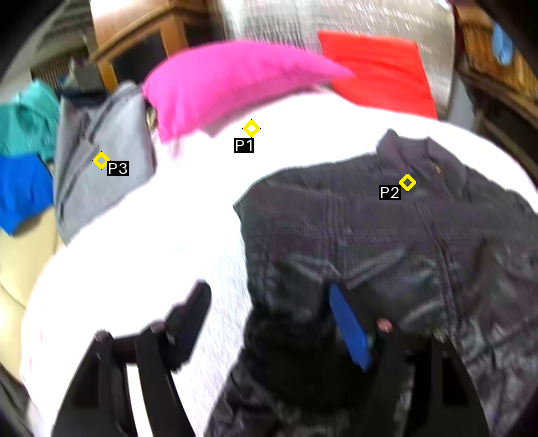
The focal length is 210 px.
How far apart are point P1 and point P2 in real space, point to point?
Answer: Best guess: 0.286 metres.
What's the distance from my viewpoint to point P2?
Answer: That's 0.204 metres.
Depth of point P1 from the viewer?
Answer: Close to 0.357 metres.
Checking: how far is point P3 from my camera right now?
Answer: It's 0.311 metres away.
